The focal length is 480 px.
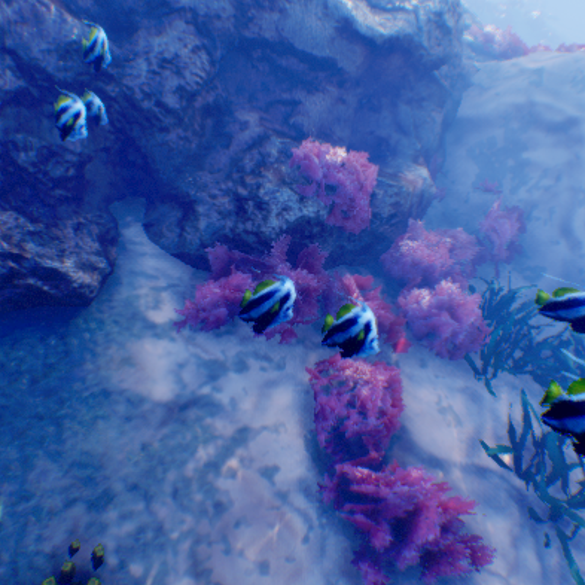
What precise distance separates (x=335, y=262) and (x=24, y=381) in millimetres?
4176

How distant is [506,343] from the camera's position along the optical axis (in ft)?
24.1

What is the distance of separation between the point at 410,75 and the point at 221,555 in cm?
785

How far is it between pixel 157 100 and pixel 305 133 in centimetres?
238

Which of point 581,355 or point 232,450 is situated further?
point 581,355

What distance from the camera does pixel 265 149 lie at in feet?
21.3

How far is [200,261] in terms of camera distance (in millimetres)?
6026

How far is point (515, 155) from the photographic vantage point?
9723 millimetres

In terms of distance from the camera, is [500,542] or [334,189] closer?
[500,542]

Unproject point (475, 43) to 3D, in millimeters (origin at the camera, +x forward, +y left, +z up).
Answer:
(11168, -4548, 6184)

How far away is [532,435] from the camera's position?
6542mm

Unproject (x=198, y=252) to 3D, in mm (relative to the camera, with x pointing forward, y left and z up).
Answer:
(6015, 1177, 532)

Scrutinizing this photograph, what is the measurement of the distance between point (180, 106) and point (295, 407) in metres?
4.04

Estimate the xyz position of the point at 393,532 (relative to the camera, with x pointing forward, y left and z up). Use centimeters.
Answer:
(475, -97, -225)

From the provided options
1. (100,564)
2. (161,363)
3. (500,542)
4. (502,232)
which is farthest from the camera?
(502,232)

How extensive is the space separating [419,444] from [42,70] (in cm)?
612

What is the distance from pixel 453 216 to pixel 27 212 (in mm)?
7795

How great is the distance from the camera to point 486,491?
5812 millimetres

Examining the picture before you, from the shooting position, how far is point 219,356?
17.4 ft

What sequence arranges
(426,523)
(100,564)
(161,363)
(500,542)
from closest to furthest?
(100,564), (426,523), (161,363), (500,542)

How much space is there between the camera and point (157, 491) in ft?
14.5

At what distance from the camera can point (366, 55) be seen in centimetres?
744

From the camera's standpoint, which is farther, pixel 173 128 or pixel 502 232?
pixel 502 232
